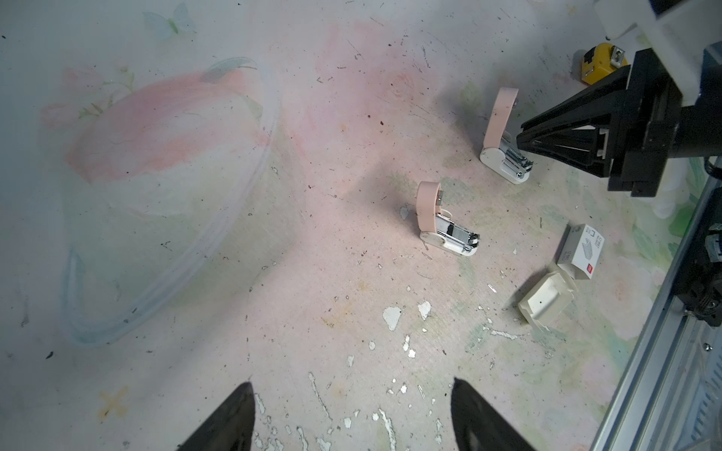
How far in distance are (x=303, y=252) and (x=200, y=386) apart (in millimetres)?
128

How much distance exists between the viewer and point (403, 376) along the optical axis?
0.24 m

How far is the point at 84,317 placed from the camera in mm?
193

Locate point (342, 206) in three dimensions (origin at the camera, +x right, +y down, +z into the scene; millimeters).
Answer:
(-10, -35, 255)

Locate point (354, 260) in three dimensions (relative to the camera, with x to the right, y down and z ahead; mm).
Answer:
(2, 15, 248)

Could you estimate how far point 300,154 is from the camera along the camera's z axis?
25.3cm

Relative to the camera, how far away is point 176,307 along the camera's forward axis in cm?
20.8

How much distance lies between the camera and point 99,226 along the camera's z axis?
20.5 cm

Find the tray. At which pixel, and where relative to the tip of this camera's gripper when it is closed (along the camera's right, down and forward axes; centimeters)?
(547, 304), offset (21.7, 1.1, 18.6)

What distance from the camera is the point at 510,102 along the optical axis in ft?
0.79

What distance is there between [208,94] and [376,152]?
0.17 meters

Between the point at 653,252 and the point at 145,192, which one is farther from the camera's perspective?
the point at 653,252

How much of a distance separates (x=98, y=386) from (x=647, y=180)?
0.43 m

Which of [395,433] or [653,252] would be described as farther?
[653,252]

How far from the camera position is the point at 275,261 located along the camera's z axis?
0.759 ft

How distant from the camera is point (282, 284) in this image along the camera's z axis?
0.23 metres

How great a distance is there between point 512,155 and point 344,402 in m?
0.29

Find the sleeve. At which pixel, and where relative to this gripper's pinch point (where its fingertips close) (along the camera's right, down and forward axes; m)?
(582,250), offset (0.260, -0.045, 0.191)
